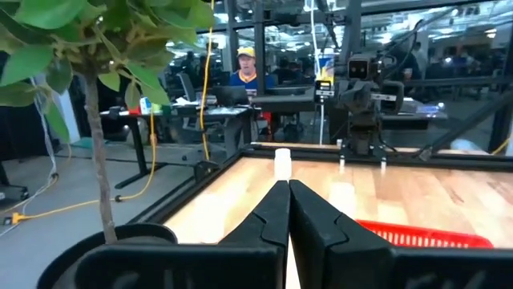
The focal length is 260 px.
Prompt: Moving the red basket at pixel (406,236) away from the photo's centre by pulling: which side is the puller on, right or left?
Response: right

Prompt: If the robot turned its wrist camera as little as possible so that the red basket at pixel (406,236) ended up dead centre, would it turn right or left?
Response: right

